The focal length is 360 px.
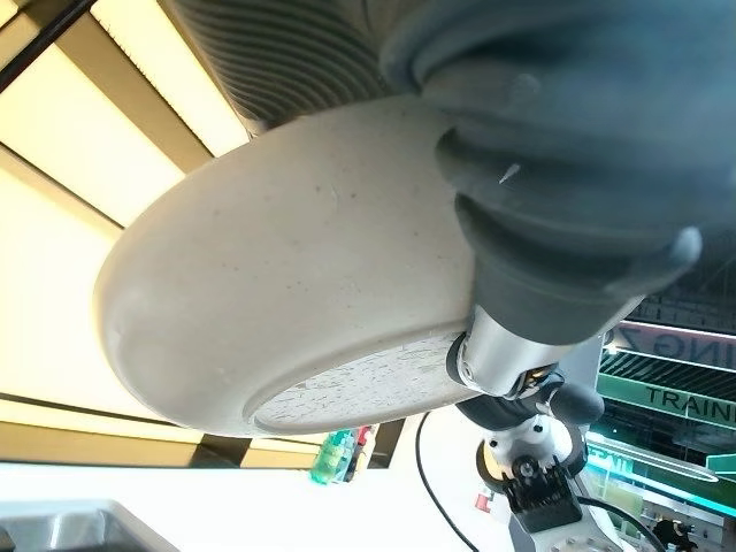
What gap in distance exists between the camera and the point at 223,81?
0.059m

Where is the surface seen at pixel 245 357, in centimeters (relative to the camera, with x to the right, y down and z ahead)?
(-3.6, 1.7, 10.1)

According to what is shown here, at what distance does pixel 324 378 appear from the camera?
15.1cm

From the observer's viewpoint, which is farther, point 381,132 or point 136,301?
point 136,301

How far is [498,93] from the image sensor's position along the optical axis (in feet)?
0.147

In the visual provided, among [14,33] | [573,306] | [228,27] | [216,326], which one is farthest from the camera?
[14,33]

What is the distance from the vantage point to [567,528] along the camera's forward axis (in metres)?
0.325

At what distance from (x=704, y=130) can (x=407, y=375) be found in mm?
126

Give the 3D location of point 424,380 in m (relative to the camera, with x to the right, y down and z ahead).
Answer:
(0.022, 0.037, 0.156)

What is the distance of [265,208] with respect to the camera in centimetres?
7.2

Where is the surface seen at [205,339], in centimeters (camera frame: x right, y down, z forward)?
(-4.6, 1.2, 9.9)

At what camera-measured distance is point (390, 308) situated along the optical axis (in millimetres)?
89

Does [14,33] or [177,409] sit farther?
[14,33]

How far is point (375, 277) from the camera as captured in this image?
0.267ft

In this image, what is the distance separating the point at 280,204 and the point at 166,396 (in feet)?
0.249

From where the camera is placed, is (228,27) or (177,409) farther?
(177,409)

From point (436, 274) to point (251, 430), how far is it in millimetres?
115

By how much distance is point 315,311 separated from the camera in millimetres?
92

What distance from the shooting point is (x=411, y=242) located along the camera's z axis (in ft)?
0.257

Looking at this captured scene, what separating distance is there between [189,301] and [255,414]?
62 millimetres

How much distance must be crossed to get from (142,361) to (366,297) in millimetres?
67

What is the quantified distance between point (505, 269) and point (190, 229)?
6.9 centimetres

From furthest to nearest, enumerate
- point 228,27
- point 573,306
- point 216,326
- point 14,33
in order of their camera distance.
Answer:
point 14,33 > point 216,326 > point 573,306 > point 228,27
